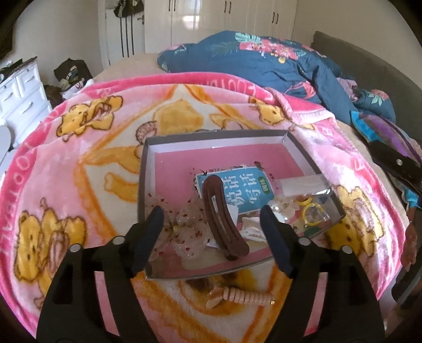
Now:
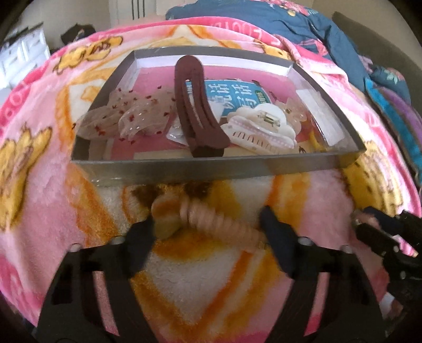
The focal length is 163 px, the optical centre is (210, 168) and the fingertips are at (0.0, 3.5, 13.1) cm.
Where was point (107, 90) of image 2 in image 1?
[141, 201]
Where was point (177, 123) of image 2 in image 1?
[209, 232]
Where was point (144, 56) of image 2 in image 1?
[157, 142]
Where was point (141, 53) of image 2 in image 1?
[153, 140]
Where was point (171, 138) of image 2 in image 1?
[207, 245]
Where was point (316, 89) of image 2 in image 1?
[308, 161]
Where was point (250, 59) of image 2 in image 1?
[250, 136]
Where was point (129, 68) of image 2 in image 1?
[147, 159]
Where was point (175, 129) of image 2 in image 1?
[209, 237]
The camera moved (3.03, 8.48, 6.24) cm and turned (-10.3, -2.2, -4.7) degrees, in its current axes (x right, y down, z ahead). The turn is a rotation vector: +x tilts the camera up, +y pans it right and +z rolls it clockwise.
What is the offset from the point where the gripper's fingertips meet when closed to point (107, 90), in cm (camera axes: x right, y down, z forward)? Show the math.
Same point in image 1: (141, 201)
Lens distortion: too large to triangulate
Depth by eye ~ 13.8 cm
Right of the camera ~ -11.4 cm
Down from the camera ~ -8.5 cm
Offset = (right, down, depth) - fingertips = (-11.4, -8.5, 13.8) - (0.0, 3.5, 13.1) = (-11.4, -12.0, 0.7) cm
Would closing now pinch that exact spot? no
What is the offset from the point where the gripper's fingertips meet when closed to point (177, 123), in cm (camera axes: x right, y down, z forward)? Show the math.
Same point in image 1: (209, 232)
Lens distortion: too large to triangulate
Depth by eye ~ 14.0 cm
Right of the camera ~ -3.0 cm
Down from the camera ~ -4.0 cm
Offset = (right, down, depth) - fingertips = (-3.0, -4.0, 14.0) - (0.0, 3.5, 13.1) = (-3.0, -7.5, 0.9) cm
Would closing now pinch that exact spot? no
